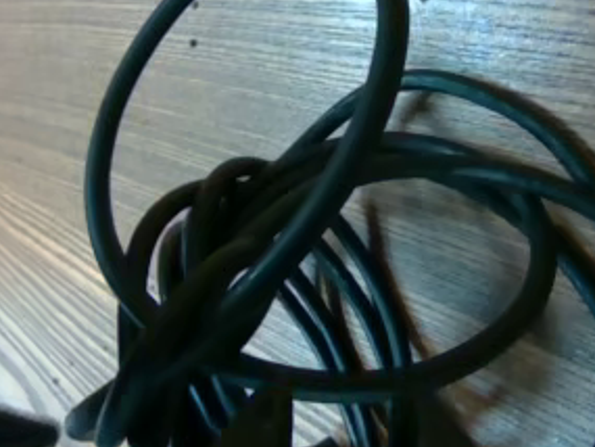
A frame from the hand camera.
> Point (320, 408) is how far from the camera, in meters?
0.235 m from the camera.
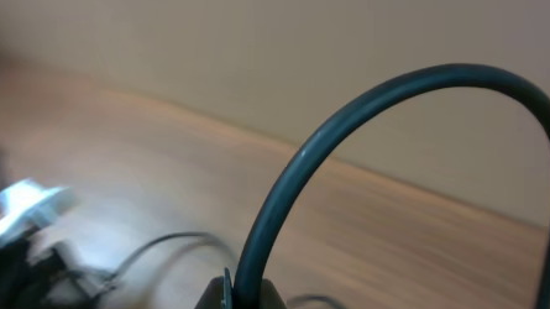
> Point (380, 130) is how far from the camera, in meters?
0.531 m from the camera.
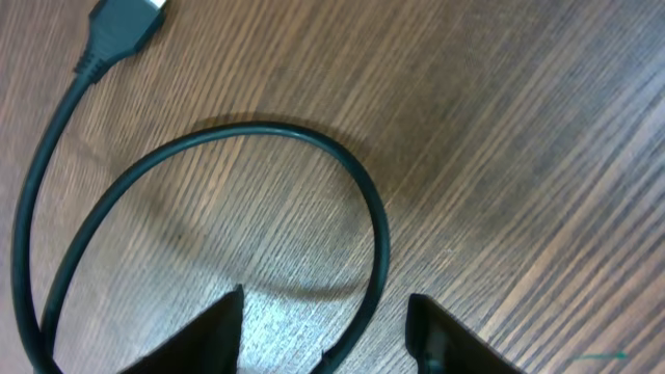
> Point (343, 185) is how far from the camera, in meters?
0.134 m from the camera.
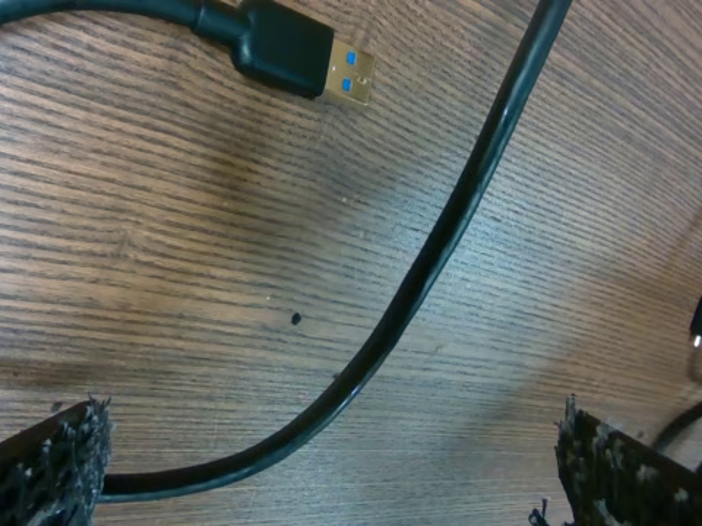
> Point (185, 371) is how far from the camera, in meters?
0.124 m from the camera.
